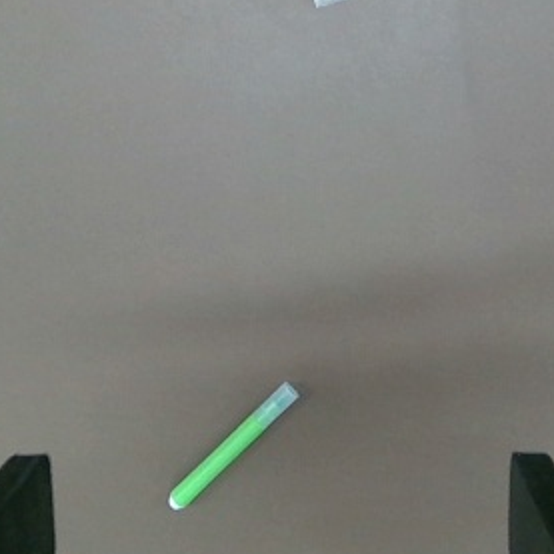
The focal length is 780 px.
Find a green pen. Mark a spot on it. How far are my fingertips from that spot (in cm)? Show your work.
Where the fingertips would meet: at (283, 469), depth ~ 16.4 cm
Green pen: at (243, 437), depth ~ 58.5 cm
Ahead = object depth - fingertip depth = 58.5 - 16.4 = 42.1 cm
Right of the fingertips ~ -5.7 cm
Down from the fingertips ~ 13.4 cm
Total distance = sqrt(ahead**2 + right**2 + down**2) = sqrt(42.1**2 + (-5.7)**2 + 13.4**2) = 44.5 cm
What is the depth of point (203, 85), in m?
0.57
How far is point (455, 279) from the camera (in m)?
0.57
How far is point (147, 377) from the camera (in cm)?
59.4
